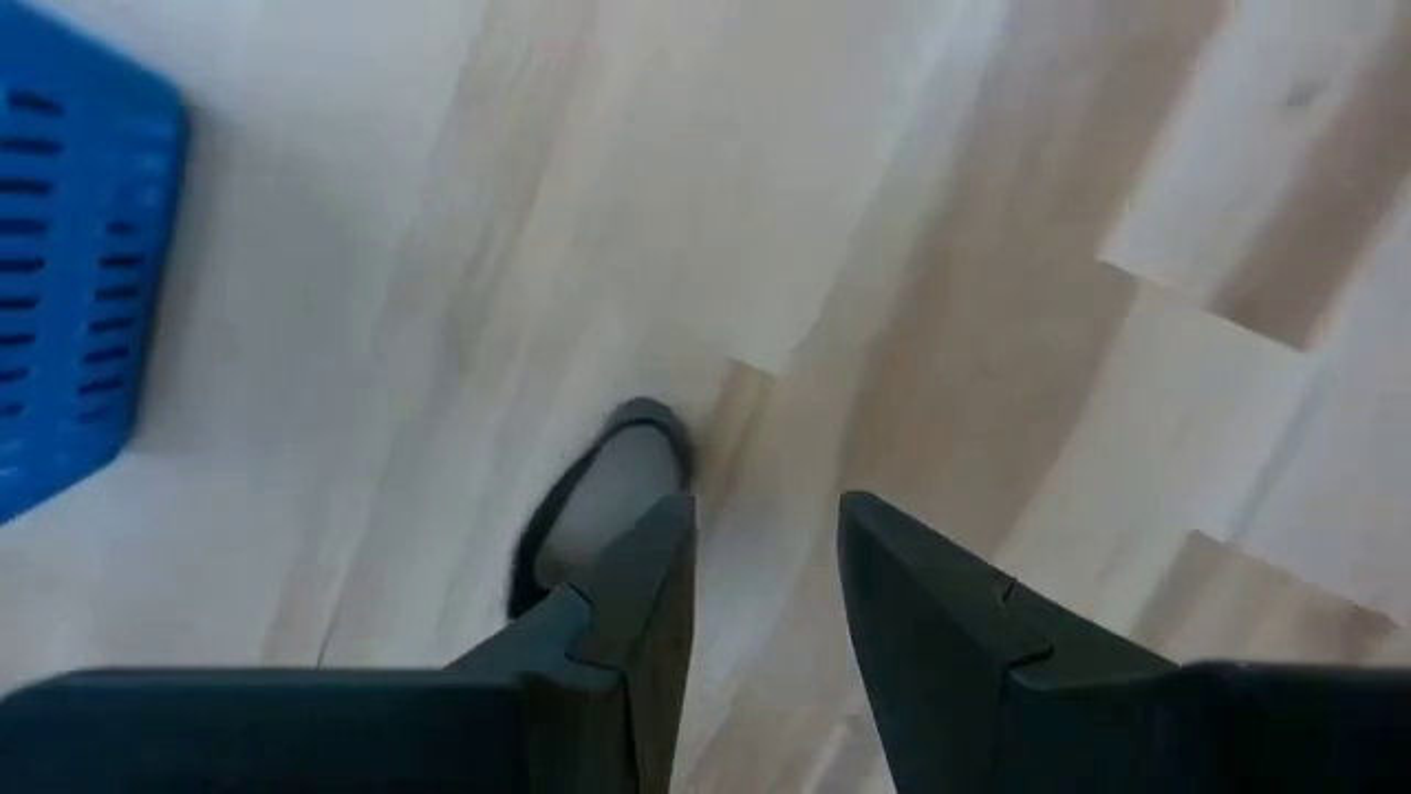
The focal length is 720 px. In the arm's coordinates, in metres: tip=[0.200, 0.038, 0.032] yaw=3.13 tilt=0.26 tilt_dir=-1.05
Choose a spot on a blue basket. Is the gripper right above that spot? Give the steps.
Blue basket: at (91, 113)
Spot straight below the gripper: (786, 467)
Offset right in the picture: about -0.133 m
Offset up in the picture: about 0.071 m
Picture right, in the arm's axes = (cos(yaw), sin(yaw)) = (cos(3.13), sin(3.13)) = (-1.000, 0.012)
Picture up, in the arm's axes = (-sin(yaw), cos(yaw)) = (-0.012, -1.000)
Move = offset right * picture right + offset up * picture up = -0.133 * (-1.000, 0.012) + 0.071 * (-0.012, -1.000) = (0.132, -0.073) m
Target = tip + move = (0.200, 0.038) + (0.132, -0.073) = (0.332, -0.035) m
Length of the move = sqrt(0.132^2 + (-0.073)^2) = 0.151 m
Lined up (within 0.02 m)? 0.151 >= 0.02, so no
